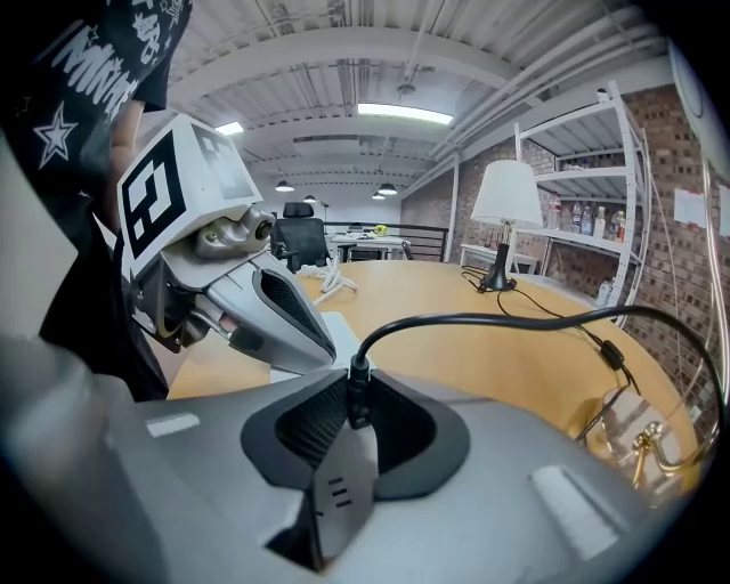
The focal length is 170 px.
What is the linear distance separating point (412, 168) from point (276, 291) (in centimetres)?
478.2

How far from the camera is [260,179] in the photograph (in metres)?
4.056

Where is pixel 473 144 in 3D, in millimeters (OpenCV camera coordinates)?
(1800, -2332, 2040)

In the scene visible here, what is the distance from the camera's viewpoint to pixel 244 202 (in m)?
0.094

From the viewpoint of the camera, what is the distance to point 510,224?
1.256 ft

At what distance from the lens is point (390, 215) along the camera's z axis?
4687 mm

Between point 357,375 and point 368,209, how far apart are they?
16.586 feet

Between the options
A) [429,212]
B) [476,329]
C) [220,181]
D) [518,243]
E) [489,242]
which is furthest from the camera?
[429,212]

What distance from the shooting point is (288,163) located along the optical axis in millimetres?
3703

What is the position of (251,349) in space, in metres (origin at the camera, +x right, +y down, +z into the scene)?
(-0.068, 0.039, 0.090)

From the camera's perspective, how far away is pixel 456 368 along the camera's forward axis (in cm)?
16.5

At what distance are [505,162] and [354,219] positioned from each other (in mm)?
4773

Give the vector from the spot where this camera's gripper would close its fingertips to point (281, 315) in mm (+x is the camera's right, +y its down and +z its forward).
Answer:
(-48, -34, 0)

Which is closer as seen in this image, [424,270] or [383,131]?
[424,270]

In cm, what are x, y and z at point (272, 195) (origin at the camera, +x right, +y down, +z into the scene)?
(-271.9, -268.0, 437.0)

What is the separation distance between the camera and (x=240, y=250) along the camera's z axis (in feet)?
0.323

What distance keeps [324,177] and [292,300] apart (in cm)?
535.1

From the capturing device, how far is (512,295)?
0.379 meters

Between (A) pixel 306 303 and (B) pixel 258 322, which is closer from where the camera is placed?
(B) pixel 258 322

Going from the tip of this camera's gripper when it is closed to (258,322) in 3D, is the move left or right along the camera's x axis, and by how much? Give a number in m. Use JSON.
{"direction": "left", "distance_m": 0.053}

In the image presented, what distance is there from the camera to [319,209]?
464.4 centimetres

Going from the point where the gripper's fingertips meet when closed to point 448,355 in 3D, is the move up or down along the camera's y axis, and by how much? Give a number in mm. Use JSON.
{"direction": "down", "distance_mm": 30}

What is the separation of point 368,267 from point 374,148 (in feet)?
12.904

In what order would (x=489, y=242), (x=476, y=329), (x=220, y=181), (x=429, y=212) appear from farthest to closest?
(x=429, y=212)
(x=489, y=242)
(x=476, y=329)
(x=220, y=181)

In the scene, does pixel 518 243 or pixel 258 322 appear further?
pixel 518 243

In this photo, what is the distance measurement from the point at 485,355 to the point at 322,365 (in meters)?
0.198

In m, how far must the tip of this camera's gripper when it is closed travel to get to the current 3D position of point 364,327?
0.135
